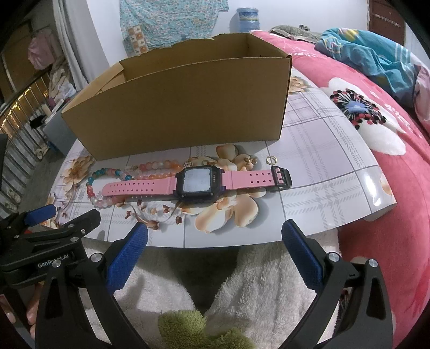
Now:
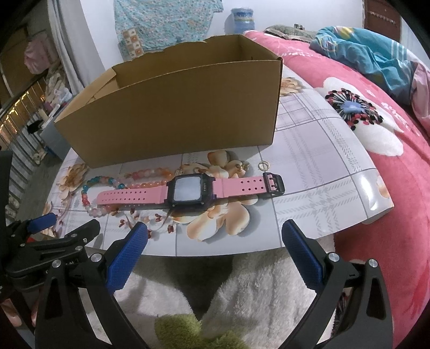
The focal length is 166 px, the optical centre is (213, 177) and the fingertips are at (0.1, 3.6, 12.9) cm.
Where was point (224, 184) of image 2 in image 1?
[233, 176]
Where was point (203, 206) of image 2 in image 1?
[212, 197]
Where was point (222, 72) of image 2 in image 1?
[231, 67]
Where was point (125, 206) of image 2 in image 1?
[132, 197]
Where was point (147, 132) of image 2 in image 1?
[156, 124]
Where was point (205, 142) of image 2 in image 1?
[213, 136]
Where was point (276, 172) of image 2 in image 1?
[283, 166]
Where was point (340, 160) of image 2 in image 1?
[345, 157]
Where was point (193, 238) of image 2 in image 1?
[201, 229]
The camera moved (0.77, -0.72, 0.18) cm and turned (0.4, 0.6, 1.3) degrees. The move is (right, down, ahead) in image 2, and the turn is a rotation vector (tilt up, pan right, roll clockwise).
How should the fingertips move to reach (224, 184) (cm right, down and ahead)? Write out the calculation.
Same point in image 1: (233, 176)
Lens distortion: small
With the camera's turn undone = (233, 176) rotated by (-0.4, -0.6, -1.3) degrees = (231, 177)
Shift in x = 231 − 224 = 7 px, too small to triangulate
Estimated depth ≈ 17.1 cm
Right of the camera = (x − centre x) × depth / focal length = (224 − 213) × 17.1 / 166 = 1.1 cm
Down from the camera = (y − centre y) × depth / focal length = (184 − 177) × 17.1 / 166 = 0.7 cm
Offset = (right, down, depth) − fingertips = (1.1, 0.7, 17.1) − (0.1, 3.6, 12.9) = (1.0, -2.9, 4.2) cm
Between the fingers? no
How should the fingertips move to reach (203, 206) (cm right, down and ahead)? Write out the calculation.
Same point in image 1: (212, 197)
Lens distortion: small
With the camera's turn undone = (212, 197) rotated by (-0.4, -0.6, -1.3) degrees = (211, 198)
Shift in x = 211 − 203 = 8 px, too small to triangulate
Estimated depth ≈ 16.2 cm
Right of the camera = (x − centre x) × depth / focal length = (203 − 213) × 16.2 / 166 = -1.0 cm
Down from the camera = (y − centre y) × depth / focal length = (206 − 177) × 16.2 / 166 = 2.8 cm
Offset = (right, down, depth) − fingertips = (-1.0, 2.8, 16.2) − (0.1, 3.6, 12.9) = (-1.1, -0.8, 3.3) cm
Between the fingers? no
